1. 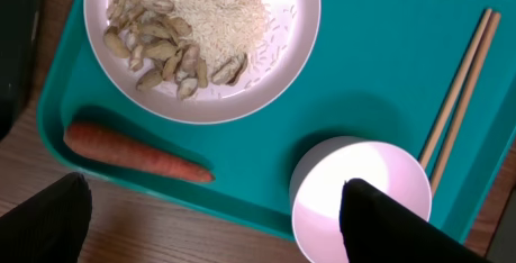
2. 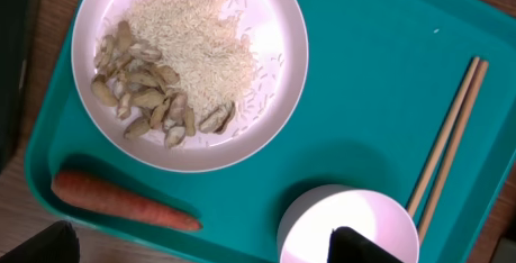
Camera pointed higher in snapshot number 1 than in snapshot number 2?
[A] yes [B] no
B
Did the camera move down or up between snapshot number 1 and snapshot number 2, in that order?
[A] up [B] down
A
